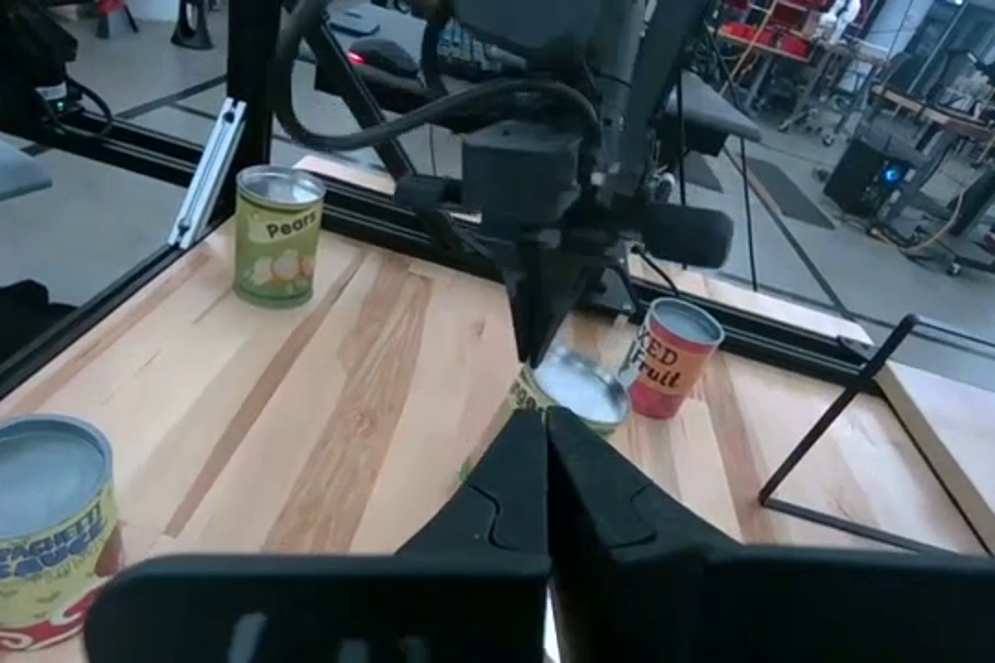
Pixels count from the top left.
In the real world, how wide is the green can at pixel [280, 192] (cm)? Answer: Around 6 cm across.
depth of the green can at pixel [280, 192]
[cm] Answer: Estimated at 47 cm.
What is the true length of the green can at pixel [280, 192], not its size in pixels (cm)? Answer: Maybe 11 cm.
